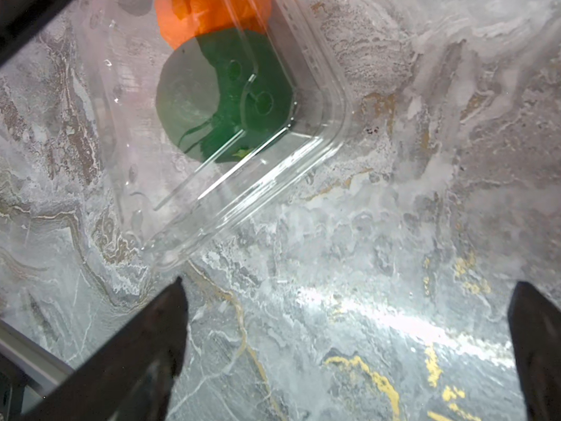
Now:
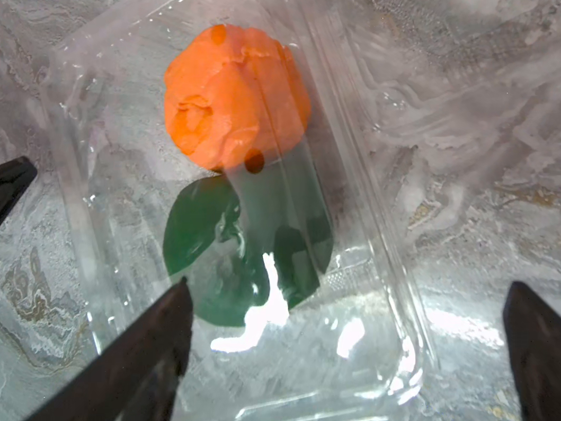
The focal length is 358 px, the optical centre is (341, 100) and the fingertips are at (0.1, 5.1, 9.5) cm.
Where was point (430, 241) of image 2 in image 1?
[484, 132]
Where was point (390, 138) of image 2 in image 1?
[436, 35]
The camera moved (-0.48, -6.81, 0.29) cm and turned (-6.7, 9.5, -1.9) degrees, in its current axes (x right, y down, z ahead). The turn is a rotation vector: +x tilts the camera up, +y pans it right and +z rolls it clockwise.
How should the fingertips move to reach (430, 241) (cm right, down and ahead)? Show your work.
In image 1: (484, 132)
Lens distortion: small
Corrected for the turn = (484, 132) rotated by (6.7, -9.5, 1.9) degrees = (418, 93)
Shift in y = 93 − 241 = -148 px
Pixels from centre = 93 − 100 = -7 px
Depth = (focal length × move down − pixels from centre × move ahead) ÷ shift = (358 × (-6.81) − (-7) × 0.29) ÷ (-148) = (-2437.98 − (-2.03)) ÷ (-148) = -2435.95 ÷ (-148) = 16.5 cm
Right of the camera ≈ 4.1 cm
Down from the camera ≈ 6.1 cm
Offset = (right, down, depth) − fingertips = (4.1, 6.1, 16.5) − (0.1, 5.1, 9.5) = (4.0, 1.0, 7.0) cm
Is that point where the fingertips would close? no
